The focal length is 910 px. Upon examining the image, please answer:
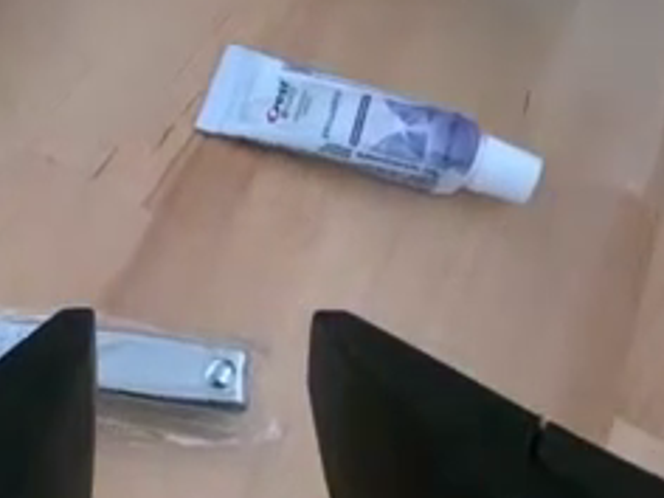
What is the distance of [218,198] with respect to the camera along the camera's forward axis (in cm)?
26.7

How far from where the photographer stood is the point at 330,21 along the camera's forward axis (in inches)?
12.42

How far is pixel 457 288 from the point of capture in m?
0.280

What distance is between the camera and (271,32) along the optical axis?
1.001 ft

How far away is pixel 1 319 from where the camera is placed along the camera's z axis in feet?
0.730

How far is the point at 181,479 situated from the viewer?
0.739ft

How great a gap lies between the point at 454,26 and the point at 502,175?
74mm

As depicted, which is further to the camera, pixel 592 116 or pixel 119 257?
pixel 592 116

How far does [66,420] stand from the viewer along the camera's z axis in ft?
0.263

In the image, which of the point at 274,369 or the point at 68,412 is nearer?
the point at 68,412

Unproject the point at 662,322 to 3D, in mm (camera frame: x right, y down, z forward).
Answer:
(95, 21, 299)

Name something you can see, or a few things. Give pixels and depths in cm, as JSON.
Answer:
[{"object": "flat silvery packet", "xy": [158, 369], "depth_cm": 22.2}, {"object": "small white toothpaste tube", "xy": [369, 130], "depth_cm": 27.7}]

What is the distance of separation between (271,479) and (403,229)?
8.9 cm

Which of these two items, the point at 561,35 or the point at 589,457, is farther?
the point at 561,35

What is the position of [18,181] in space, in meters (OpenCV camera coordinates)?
(-0.089, -0.019, 0.247)

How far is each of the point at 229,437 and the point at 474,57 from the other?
16.5 centimetres

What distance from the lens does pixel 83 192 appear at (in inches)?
9.95

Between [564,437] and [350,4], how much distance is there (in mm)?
264
